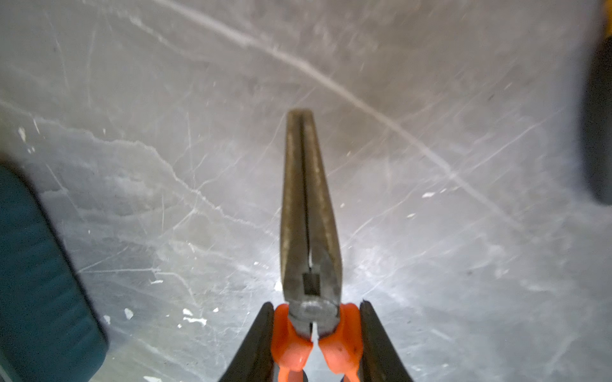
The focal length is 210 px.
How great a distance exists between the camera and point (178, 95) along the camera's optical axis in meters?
0.14

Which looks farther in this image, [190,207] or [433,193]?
[190,207]

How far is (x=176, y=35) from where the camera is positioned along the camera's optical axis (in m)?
0.13

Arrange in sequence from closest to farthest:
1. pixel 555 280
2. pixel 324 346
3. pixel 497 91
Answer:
pixel 324 346, pixel 497 91, pixel 555 280

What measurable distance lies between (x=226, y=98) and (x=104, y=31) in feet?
0.28

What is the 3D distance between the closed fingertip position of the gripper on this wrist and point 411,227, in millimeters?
93

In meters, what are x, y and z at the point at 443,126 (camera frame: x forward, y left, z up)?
(0.130, -0.079, 0.037)

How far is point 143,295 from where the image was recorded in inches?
7.96

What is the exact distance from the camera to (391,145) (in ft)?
0.45

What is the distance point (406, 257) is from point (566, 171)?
0.11 metres

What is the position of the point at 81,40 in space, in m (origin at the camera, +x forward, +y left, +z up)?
(0.140, 0.150, 0.092)

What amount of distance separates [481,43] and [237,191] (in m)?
0.17

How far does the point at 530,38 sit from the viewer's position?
0.371ft

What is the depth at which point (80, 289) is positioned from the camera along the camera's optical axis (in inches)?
8.26

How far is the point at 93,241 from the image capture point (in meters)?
0.19

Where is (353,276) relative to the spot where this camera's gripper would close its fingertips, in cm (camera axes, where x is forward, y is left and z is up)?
(7.3, -3.2, -1.1)

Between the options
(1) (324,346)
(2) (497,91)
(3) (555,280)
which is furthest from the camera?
(3) (555,280)

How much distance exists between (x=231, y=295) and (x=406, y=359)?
16.2cm

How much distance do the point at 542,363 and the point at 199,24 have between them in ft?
1.12

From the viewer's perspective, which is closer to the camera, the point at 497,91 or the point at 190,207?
the point at 497,91

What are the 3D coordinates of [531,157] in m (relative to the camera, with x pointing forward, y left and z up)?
(0.129, -0.132, 0.020)

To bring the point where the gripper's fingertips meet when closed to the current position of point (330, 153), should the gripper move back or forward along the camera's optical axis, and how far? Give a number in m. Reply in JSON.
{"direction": "forward", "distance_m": 0.048}

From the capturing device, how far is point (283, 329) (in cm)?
7.6

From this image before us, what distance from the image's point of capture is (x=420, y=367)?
189 mm

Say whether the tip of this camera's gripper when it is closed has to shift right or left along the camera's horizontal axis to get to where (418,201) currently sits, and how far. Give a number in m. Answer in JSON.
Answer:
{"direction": "right", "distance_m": 0.071}

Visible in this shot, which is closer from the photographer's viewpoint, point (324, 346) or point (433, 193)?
point (324, 346)

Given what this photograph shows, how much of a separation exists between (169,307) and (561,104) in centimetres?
32.3
